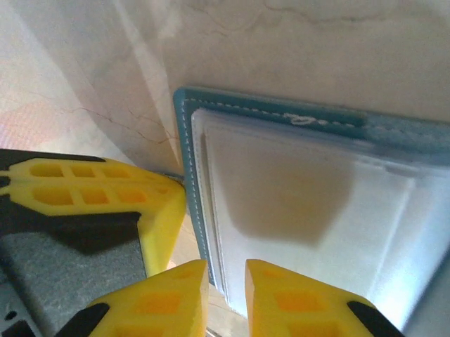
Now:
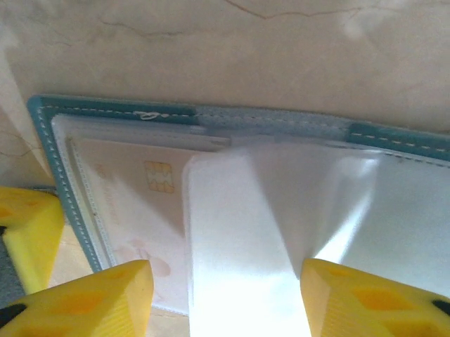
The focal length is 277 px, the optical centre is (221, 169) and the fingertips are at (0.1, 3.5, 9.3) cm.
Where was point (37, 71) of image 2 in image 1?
[188, 62]
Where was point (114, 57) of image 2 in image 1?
[272, 49]
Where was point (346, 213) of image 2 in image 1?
out of view
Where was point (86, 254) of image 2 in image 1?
[199, 247]
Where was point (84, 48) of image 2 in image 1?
[239, 38]
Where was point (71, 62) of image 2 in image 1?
[223, 53]
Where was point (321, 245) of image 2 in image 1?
out of view
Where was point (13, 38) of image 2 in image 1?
[172, 27]
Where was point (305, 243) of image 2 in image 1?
out of view
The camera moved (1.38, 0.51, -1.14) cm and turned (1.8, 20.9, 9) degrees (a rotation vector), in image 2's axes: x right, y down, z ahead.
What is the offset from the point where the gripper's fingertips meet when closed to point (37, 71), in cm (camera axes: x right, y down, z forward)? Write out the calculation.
Match in image 1: (188, 62)
Lens distortion: small, but there's too little parallax to triangulate reliably
Depth by eye ≈ 8.8 cm
Right of the camera = (x - centre x) · depth / focal length = (37 - 221) · 8.8 / 277 = -5.8 cm
Down from the camera = (y - centre y) · depth / focal length = (71 - 169) · 8.8 / 277 = -3.1 cm
From the fingertips = (right, down, depth) - fingertips = (-5.8, -3.1, 8.8) - (0.1, 3.5, 9.3) = (-5.9, -6.6, -0.5) cm
Between the fingers? no
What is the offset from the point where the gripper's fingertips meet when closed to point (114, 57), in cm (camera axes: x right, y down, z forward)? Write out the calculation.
Match in image 1: (272, 49)
Lens distortion: small
Corrected for the turn = (272, 49) rotated by (-1.8, -20.9, -9) degrees = (151, 59)
Disparity in x = 151 - 114 = 37 px
Pixels from centre = 151 - 221 = -70 px
Depth = (focal length · move right - pixels from centre · move ahead) / disparity = (277 · 1.38 - (-70) · (-1.14)) / 37 = (382.26 - 79.8) / 37 = 302.46 / 37 = 8.2 cm
Right of the camera = (x - centre x) · depth / focal length = (114 - 221) · 8.2 / 277 = -3.2 cm
Down from the camera = (y - centre y) · depth / focal length = (57 - 169) · 8.2 / 277 = -3.3 cm
From the fingertips = (right, down, depth) - fingertips = (-3.2, -3.3, 8.2) - (0.1, 3.5, 9.3) = (-3.3, -6.8, -1.1) cm
Between the fingers? no
